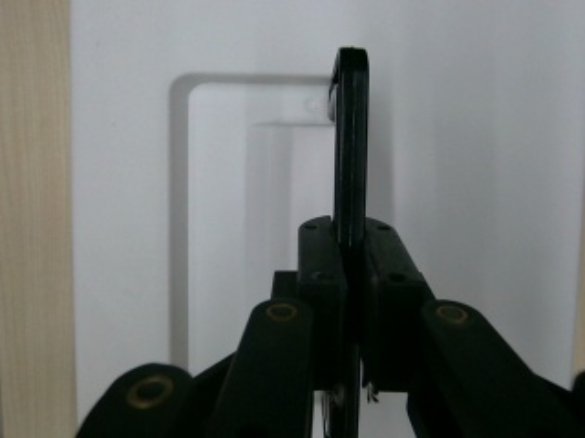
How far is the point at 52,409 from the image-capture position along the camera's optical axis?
300 mm

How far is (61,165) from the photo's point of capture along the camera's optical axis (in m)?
0.30

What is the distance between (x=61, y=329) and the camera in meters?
0.30

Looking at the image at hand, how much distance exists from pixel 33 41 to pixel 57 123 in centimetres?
6.2

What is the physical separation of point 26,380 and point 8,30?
0.26 metres

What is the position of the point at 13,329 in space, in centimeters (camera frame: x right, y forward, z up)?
(-20.5, 29.6, -8.2)

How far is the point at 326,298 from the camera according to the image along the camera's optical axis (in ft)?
0.26

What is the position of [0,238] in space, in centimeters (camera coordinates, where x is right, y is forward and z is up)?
(-21.3, 29.4, -1.4)

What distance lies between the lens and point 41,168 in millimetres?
296

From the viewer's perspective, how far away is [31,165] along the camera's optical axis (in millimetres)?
295

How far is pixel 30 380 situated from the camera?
11.73 inches

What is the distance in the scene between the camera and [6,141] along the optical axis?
294mm

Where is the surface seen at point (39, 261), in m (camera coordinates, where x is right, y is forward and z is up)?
(-0.187, 0.297, -0.032)

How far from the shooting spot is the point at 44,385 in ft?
0.98

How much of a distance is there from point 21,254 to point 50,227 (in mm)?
29

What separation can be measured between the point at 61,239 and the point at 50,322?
0.203ft
